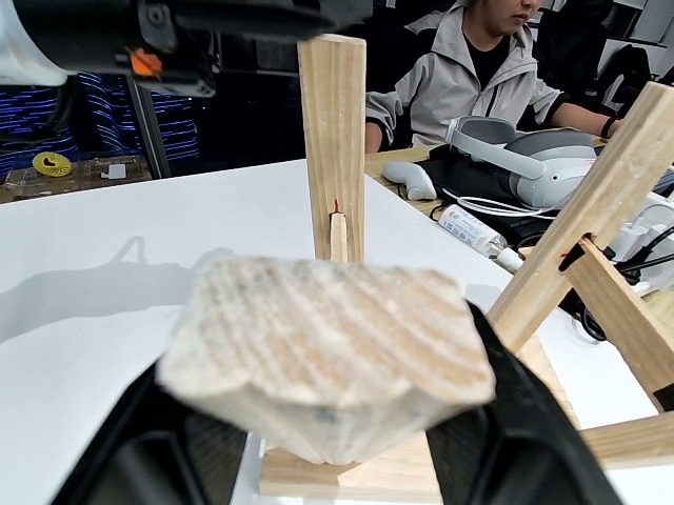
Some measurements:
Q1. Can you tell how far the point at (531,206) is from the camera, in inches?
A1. 19.5 in

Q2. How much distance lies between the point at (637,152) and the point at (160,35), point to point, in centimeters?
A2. 21.6 cm

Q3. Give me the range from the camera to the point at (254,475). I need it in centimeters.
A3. 21.7 cm

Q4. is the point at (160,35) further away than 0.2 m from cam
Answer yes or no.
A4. no

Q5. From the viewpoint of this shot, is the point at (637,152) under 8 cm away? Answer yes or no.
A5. no

